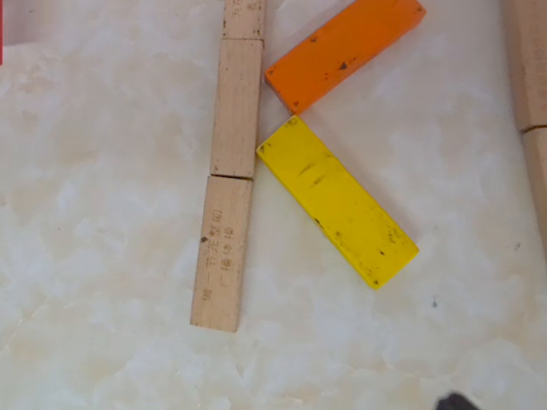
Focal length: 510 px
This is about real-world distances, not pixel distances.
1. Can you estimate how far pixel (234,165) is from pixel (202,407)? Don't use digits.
twelve centimetres
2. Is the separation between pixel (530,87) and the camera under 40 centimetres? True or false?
true
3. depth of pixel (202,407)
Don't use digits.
twenty-eight centimetres
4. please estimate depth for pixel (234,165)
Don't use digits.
twenty-eight centimetres
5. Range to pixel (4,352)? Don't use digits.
twenty-nine centimetres
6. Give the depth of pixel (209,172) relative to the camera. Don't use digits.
twenty-eight centimetres
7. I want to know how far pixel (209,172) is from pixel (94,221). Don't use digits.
eight centimetres
